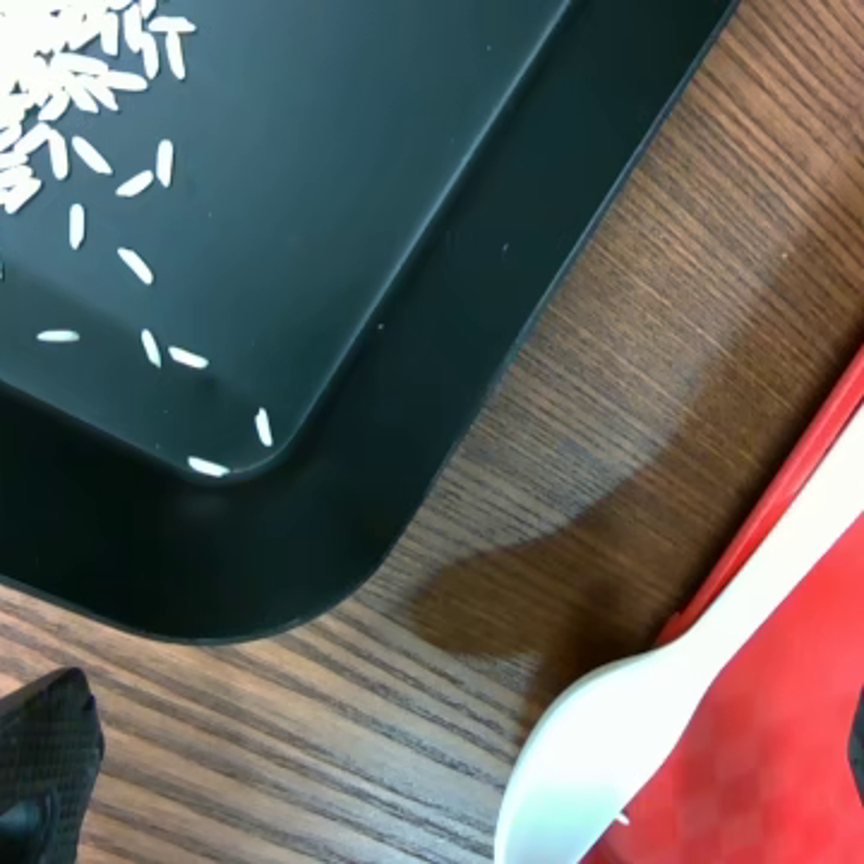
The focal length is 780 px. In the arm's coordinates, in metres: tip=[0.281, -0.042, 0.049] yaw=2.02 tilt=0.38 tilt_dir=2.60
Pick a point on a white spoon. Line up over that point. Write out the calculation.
White spoon: at (606, 735)
Spot straight below the gripper: (376, 529)
Offset right in the image ~ 0.038 m
Offset up in the image ~ -0.036 m
Image right, in the arm's axes = (cos(yaw), sin(yaw)) = (cos(2.02), sin(2.02)) = (-0.434, 0.901)
Image up, in the arm's axes = (-sin(yaw), cos(yaw)) = (-0.901, -0.434)
Move = offset right * image right + offset up * image up = 0.038 * (-0.434, 0.901) + (-0.036) * (-0.901, -0.434) = (0.016, 0.050) m
Goal = tip + move = (0.281, -0.042) + (0.016, 0.050) = (0.297, 0.008) m
Length of the move = sqrt(0.016**2 + 0.050**2) = 0.052 m
Already lined up (within 0.02 m)? 0.052 >= 0.02, so no
